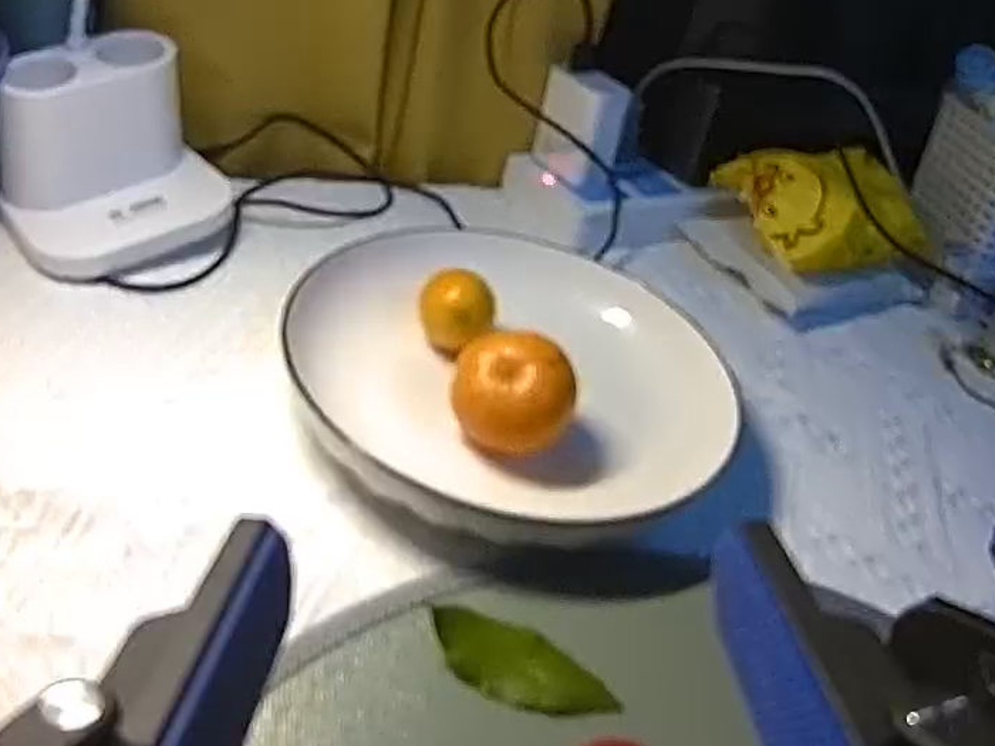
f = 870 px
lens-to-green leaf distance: 23.8 cm
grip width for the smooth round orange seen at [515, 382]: 4.3 cm
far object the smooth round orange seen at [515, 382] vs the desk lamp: the desk lamp
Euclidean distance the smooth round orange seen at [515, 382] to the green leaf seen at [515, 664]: 9.7 cm
